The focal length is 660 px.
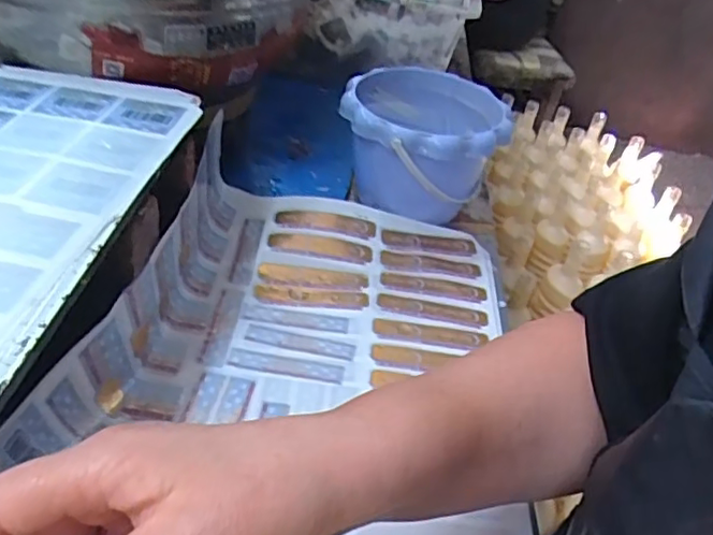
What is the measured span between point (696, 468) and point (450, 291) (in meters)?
0.34

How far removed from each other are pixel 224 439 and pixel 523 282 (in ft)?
3.00

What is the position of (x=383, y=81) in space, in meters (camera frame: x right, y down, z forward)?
(0.026, -0.180, 0.633)

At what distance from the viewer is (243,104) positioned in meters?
0.66

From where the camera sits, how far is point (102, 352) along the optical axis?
0.40m

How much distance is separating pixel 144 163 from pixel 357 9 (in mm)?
440

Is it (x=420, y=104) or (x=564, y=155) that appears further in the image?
(x=564, y=155)

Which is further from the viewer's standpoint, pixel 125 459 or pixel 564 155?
pixel 564 155

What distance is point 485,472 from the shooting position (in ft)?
0.96

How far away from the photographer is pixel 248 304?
0.51 metres

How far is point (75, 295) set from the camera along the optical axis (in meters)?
0.33

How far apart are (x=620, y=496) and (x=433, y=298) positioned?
31.0cm

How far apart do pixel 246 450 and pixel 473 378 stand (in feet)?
0.39

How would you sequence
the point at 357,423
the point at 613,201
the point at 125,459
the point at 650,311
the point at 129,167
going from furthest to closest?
the point at 613,201
the point at 129,167
the point at 650,311
the point at 357,423
the point at 125,459

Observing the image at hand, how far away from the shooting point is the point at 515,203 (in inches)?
57.42

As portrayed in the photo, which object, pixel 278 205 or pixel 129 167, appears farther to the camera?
pixel 278 205

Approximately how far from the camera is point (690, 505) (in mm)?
221

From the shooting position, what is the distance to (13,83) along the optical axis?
479 mm

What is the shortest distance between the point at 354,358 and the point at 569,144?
4.491 ft

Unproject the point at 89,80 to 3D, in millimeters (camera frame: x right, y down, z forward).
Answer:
(-199, -140, 490)

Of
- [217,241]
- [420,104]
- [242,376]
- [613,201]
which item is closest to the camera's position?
[242,376]

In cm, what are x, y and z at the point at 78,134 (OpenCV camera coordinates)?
(-18.2, -8.7, 43.0)

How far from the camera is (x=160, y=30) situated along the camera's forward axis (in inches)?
18.86
